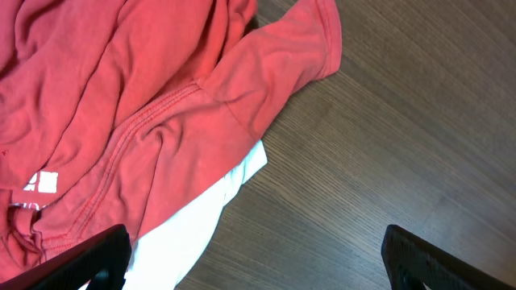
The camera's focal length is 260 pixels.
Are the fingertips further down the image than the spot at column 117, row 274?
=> No.
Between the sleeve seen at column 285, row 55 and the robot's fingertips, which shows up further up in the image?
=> The sleeve seen at column 285, row 55.
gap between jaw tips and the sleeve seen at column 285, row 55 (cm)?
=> About 15.2 centimetres.
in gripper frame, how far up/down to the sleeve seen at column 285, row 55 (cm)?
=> Up by 4.5 centimetres.
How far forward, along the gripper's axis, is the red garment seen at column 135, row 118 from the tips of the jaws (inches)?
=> About 3.9 inches.
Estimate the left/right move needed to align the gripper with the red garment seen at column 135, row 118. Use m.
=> Left by 0.085 metres.
